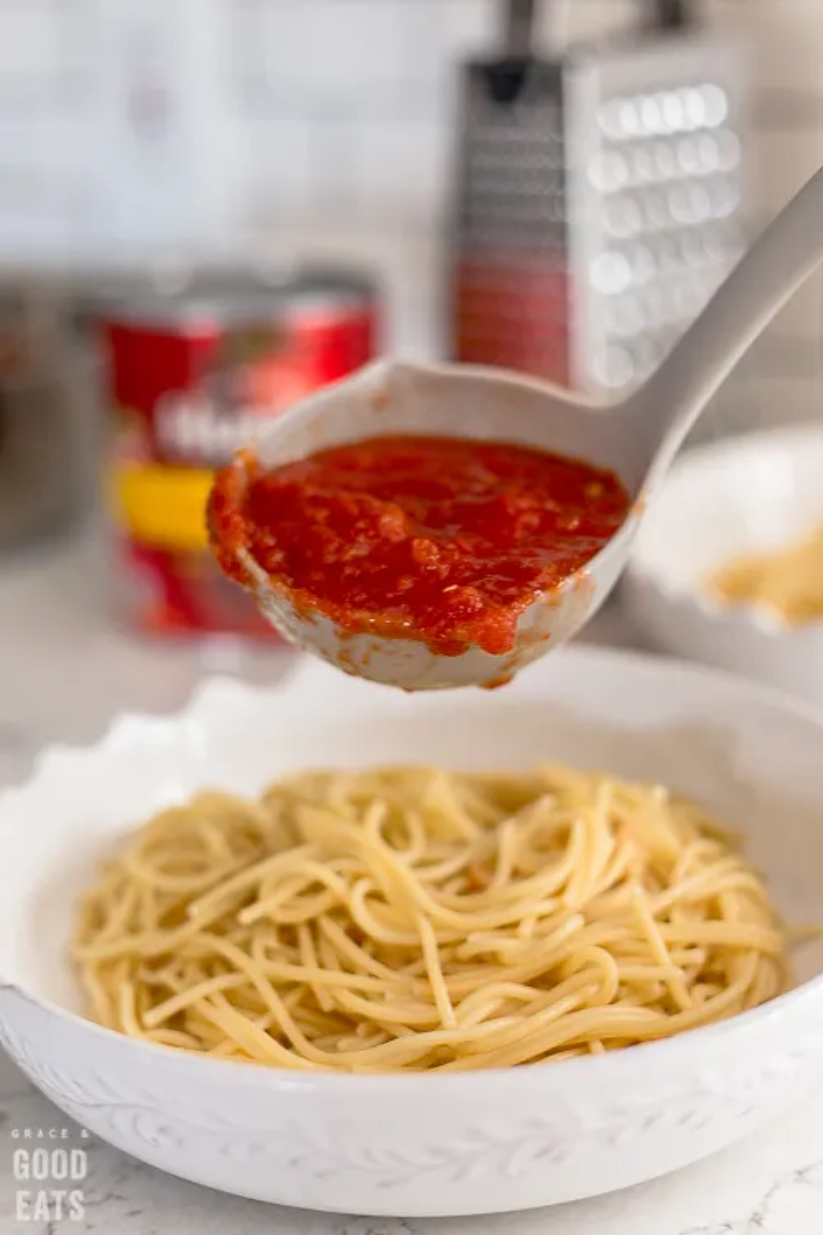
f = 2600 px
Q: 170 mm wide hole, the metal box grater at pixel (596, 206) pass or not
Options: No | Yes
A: Yes
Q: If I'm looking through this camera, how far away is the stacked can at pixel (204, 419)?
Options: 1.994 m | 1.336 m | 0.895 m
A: 0.895 m
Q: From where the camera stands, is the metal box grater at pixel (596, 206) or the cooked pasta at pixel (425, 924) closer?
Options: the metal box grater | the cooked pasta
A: the cooked pasta
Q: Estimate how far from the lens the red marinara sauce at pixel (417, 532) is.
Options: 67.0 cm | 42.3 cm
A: 67.0 cm
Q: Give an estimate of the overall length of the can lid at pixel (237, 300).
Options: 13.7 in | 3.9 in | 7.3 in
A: 3.9 in
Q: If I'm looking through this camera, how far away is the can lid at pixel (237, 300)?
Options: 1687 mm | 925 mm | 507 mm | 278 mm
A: 925 mm
